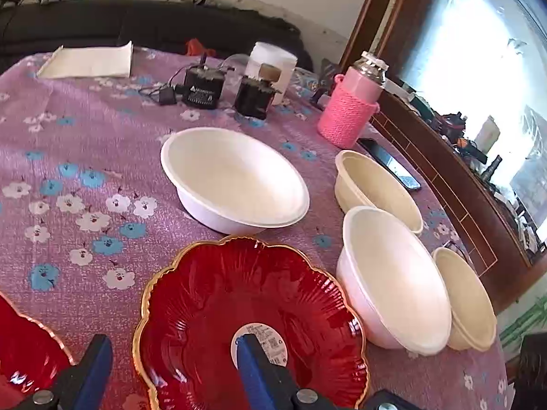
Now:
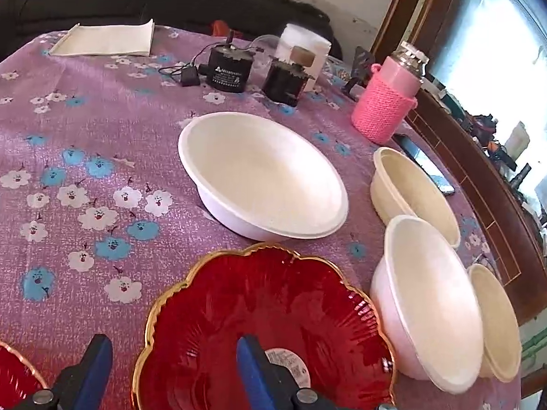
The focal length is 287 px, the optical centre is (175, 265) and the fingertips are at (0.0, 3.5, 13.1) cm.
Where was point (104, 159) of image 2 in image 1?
[95, 171]
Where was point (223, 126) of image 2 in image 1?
[198, 141]
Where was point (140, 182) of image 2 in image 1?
[129, 190]
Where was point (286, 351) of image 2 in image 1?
[263, 326]
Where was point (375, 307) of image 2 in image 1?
[340, 285]
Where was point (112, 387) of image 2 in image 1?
[114, 360]
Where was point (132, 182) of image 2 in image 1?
[121, 190]
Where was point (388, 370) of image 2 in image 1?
[355, 335]
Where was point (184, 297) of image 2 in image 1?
[171, 280]
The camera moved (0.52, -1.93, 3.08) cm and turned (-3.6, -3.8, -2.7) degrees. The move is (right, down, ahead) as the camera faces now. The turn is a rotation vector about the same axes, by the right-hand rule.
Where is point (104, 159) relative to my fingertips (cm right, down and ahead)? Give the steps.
Match in image 1: (95, 171)
Lens distortion: small
Without the rotation = (95, 171) rotated by (3.6, 3.8, 2.7) degrees = (119, 149)
Shift in x = 119 − 104 = 15 px
Pixels from centre = 119 − 175 = -56 px
Depth = (focal length × move right − pixels from centre × move ahead) / shift = (287 × 0.52 − (-56) × 3.08) / 15 = (149.24 − (-172.48)) / 15 = 321.72 / 15 = 21.4 cm
Right of the camera ≈ -5.7 cm
Down from the camera ≈ -8.5 cm
From the fingertips = (right, down, depth) − fingertips = (-5.7, -8.5, 21.4) − (0.0, 3.5, 13.1) = (-5.7, -12.0, 8.3) cm
If I closed now, would that point be between the fingertips? no
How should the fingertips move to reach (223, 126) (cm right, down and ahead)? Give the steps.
Match in image 1: (198, 141)
Lens distortion: too large to triangulate
Depth by eye ≈ 21.2 cm
Right of the camera ≈ 3.9 cm
Down from the camera ≈ -11.2 cm
From the fingertips = (right, down, depth) − fingertips = (3.9, -11.2, 21.2) − (0.0, 3.5, 13.1) = (3.9, -14.7, 8.1) cm
If I closed now, would that point be between the fingertips? no
